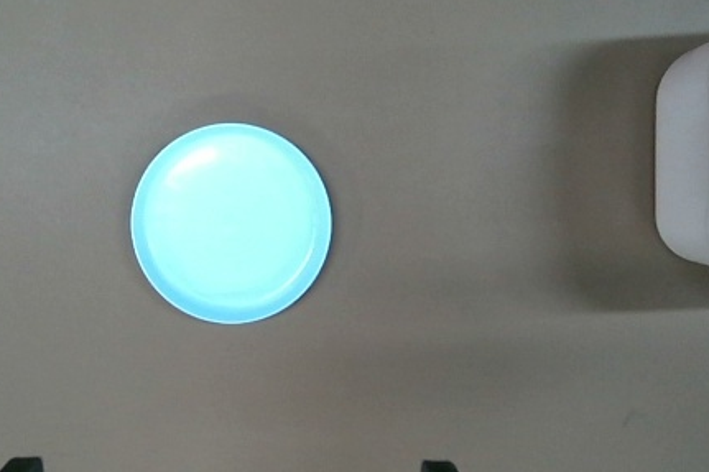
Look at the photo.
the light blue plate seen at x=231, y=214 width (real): 18.6 centimetres
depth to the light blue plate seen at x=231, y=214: 60.6 centimetres
